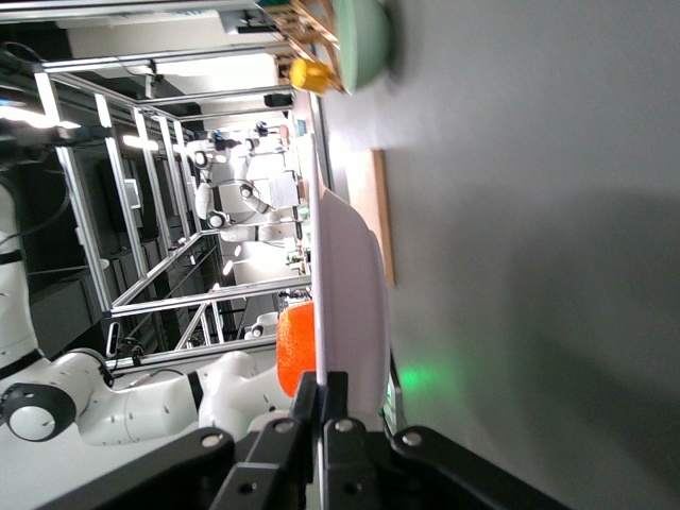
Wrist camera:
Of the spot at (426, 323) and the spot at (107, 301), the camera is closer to the spot at (426, 323).
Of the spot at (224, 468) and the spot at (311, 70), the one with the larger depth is the spot at (311, 70).
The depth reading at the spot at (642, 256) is 19.3 centimeters.
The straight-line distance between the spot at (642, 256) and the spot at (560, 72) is 11.3 centimeters.
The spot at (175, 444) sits 11.2 centimeters from the camera.
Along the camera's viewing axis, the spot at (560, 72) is 23.1 centimeters out.
